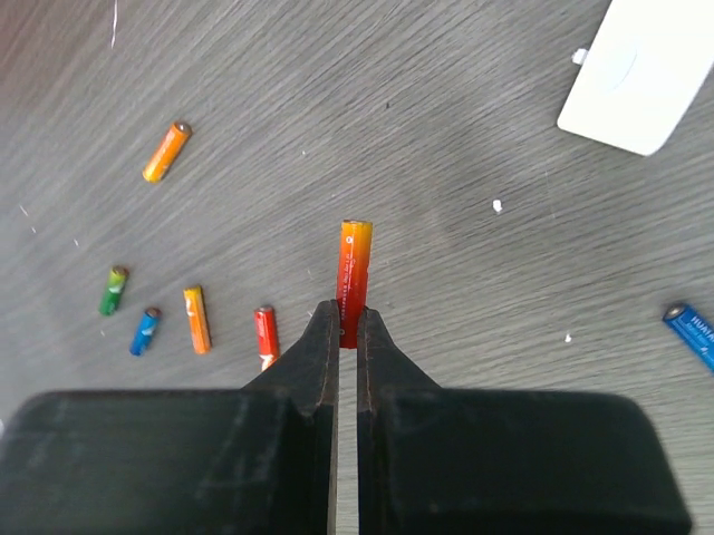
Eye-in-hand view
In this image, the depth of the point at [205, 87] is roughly 0.231m.
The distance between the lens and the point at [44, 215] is 0.333m.
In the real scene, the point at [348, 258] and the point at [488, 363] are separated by 0.097m, point to point.
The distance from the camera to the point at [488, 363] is 0.198m.
